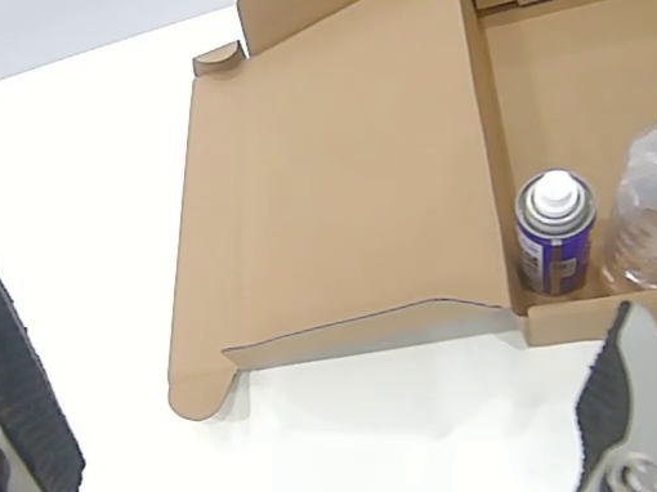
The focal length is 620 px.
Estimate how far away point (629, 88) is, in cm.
46.3
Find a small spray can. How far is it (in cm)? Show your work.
Position in the image: (555, 209)
Edge pixels: (518, 233), (591, 233)
Apparent span = 591 − 518 = 73 px
Actual span ≈ 4.1 cm
Depth = focal length × actual span / apparent span = 620 × 4.1 / 73 = 34.8 cm
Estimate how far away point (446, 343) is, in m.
0.435
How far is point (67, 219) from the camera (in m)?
0.594
